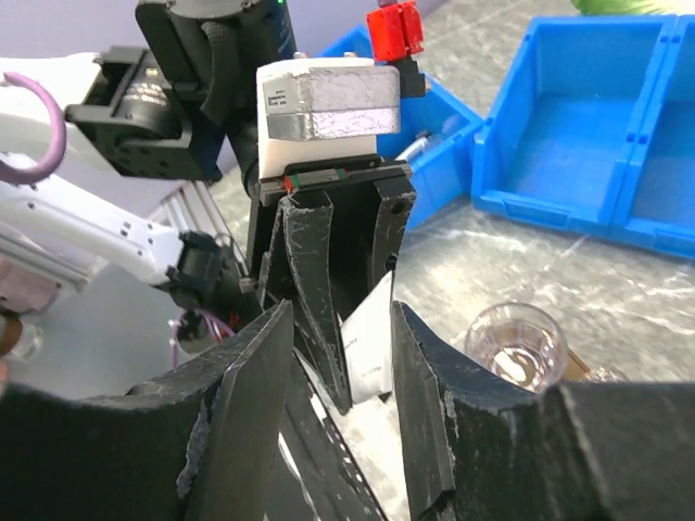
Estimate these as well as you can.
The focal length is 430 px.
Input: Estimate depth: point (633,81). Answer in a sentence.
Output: It's 530 millimetres away.
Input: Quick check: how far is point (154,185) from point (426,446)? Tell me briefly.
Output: 823 millimetres
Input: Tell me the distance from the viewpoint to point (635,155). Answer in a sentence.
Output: Point (635,155) sits about 401 millimetres away.
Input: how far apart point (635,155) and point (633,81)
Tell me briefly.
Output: Roughly 198 millimetres.
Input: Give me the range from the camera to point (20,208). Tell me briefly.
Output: 400 millimetres, roughly.
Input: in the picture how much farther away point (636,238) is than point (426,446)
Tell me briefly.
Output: By about 365 millimetres.
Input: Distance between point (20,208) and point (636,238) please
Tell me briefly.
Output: Somewhere around 612 millimetres.
